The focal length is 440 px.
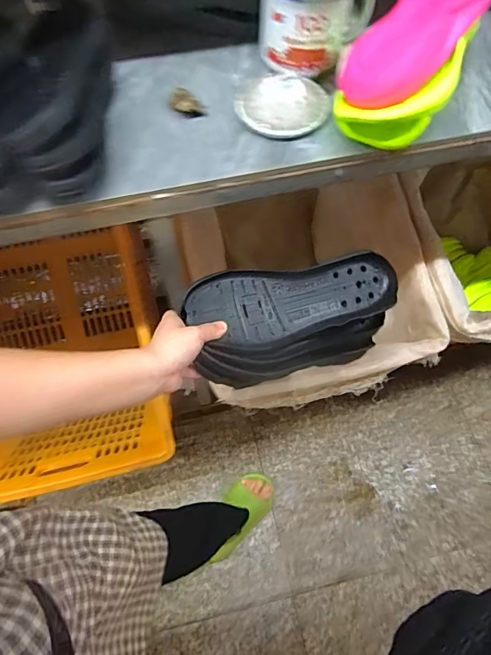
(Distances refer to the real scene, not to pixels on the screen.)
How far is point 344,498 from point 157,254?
2.894ft

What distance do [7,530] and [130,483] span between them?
823 mm

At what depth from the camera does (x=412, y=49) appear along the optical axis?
414 millimetres

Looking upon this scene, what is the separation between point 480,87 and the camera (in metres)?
0.542

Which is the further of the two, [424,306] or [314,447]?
[314,447]

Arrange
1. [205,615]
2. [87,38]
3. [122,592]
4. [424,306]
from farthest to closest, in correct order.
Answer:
[205,615] → [424,306] → [122,592] → [87,38]

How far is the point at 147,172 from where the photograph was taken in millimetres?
474

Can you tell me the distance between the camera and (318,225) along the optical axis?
1.196 metres

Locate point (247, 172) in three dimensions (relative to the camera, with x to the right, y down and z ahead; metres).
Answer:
(0.002, -0.168, 0.473)

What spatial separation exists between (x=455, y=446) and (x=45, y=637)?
118.2 centimetres

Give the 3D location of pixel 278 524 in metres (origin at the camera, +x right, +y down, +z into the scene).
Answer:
(0.086, 0.513, 1.184)

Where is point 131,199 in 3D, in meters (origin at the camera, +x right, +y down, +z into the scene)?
(-0.120, -0.135, 0.463)

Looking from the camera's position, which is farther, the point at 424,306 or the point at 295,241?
the point at 295,241

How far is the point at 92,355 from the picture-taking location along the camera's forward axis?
43.0 centimetres

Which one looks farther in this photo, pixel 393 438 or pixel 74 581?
pixel 393 438

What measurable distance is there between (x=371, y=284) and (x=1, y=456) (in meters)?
0.901

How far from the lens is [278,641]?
1088 millimetres

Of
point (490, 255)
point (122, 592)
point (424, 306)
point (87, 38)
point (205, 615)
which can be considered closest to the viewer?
point (87, 38)

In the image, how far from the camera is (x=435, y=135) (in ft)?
1.624

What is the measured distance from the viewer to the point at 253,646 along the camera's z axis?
1083mm

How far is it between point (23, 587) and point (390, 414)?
1101 millimetres

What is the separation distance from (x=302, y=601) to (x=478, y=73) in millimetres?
1153

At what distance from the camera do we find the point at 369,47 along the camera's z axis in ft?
1.391
